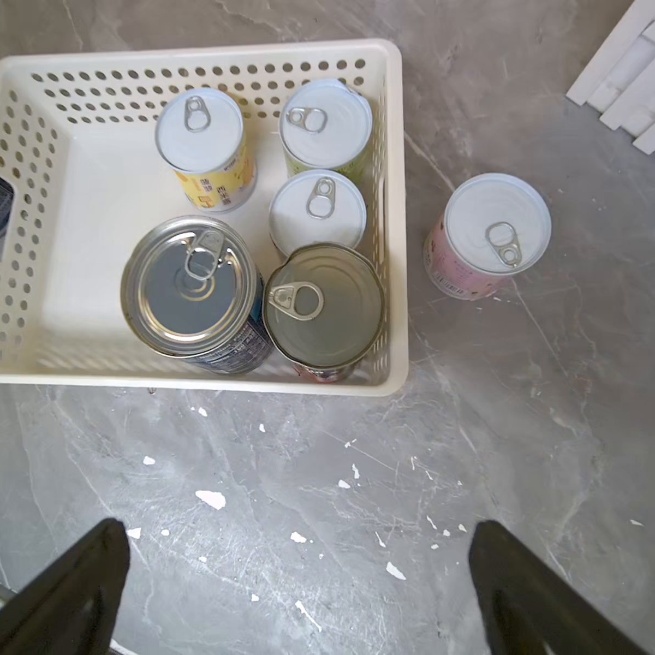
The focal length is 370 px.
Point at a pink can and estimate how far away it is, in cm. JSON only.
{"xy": [490, 235], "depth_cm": 27.0}
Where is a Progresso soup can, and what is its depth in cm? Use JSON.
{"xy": [191, 283], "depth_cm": 23.1}
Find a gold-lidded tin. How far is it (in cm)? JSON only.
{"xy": [322, 305], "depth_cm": 22.2}
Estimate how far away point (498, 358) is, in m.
0.309
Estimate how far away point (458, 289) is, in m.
0.304
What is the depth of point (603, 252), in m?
0.320
